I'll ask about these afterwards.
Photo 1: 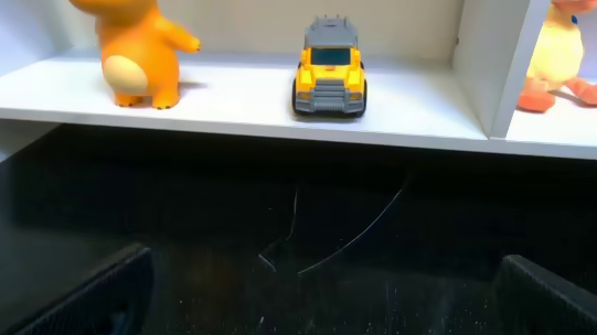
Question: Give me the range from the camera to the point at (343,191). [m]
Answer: 0.37

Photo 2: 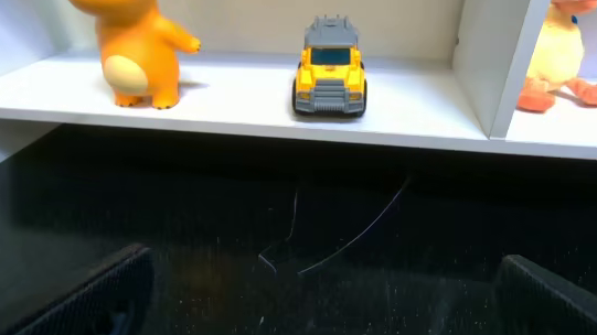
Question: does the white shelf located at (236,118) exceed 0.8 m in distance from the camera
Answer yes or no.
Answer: No.

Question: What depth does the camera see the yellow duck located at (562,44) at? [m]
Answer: 0.31

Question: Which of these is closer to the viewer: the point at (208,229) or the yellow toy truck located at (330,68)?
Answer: yellow toy truck located at (330,68)

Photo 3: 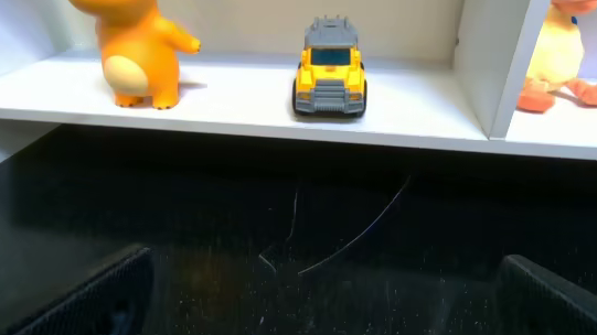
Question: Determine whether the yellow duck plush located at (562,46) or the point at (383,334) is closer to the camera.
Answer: point at (383,334)

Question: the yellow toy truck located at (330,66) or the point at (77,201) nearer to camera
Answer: yellow toy truck located at (330,66)

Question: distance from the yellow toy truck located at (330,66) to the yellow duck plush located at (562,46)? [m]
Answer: 0.21

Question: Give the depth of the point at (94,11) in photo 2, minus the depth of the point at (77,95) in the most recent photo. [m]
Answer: -0.10

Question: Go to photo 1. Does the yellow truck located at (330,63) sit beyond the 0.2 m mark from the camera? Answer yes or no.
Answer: Yes.

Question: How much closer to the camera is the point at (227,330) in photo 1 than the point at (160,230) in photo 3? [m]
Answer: 0.08

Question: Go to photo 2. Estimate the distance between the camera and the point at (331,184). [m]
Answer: 0.38

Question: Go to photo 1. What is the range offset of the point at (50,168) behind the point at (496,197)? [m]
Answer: 0.07

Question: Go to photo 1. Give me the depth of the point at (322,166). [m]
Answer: 0.41

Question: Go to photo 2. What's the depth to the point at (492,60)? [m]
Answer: 0.28

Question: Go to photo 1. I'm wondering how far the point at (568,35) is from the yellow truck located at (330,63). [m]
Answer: 0.22

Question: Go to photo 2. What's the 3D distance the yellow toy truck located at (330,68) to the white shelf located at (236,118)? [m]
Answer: 0.09

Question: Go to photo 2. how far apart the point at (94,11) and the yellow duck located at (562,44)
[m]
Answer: 0.39

